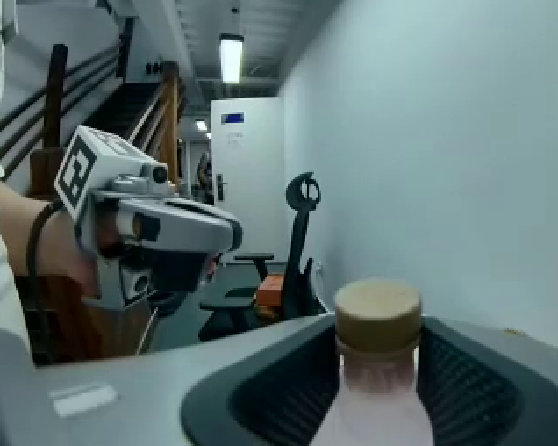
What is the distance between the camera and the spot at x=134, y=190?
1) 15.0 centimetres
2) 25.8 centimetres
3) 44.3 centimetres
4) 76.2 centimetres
2)

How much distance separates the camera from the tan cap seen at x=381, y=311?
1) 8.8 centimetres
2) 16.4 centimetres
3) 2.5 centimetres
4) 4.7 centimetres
1)

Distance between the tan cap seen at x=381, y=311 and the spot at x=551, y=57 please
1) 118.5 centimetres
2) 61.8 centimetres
2)

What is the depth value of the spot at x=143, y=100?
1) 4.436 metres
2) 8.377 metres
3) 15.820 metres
1)

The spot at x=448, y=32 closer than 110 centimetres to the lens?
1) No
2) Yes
2)

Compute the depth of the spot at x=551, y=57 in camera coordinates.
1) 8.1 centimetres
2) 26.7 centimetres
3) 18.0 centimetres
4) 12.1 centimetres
2)

